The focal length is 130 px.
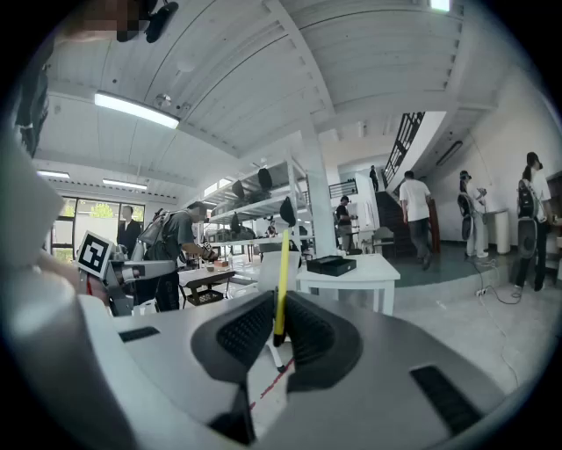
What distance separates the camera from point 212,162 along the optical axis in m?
2.624

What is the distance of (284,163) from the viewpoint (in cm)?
138.7

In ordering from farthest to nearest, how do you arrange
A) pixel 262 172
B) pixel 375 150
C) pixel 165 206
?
pixel 375 150 → pixel 165 206 → pixel 262 172

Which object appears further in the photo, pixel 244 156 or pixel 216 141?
pixel 244 156

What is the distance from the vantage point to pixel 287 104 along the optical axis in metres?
1.530

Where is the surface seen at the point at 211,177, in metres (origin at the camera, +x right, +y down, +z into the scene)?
(-1.996, -1.334, 3.276)

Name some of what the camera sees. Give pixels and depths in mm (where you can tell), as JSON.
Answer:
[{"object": "black box", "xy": [332, 264]}, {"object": "staircase", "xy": [414, 133]}, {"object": "yellow utility knife", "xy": [281, 273]}, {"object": "white shirt", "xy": [414, 211]}, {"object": "white table", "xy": [360, 274], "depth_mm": 677}]

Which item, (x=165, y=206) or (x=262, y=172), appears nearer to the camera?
(x=262, y=172)

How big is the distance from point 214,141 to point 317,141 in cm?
179.4

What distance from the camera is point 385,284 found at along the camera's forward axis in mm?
562

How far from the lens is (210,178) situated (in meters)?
3.322

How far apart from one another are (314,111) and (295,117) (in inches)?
12.80

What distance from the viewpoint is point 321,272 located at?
0.803m

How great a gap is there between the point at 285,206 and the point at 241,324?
1.166 meters

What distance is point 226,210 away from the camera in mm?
1933

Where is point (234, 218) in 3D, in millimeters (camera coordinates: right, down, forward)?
(-620, -96, 1602)

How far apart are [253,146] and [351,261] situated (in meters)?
2.569

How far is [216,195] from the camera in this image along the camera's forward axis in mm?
2048
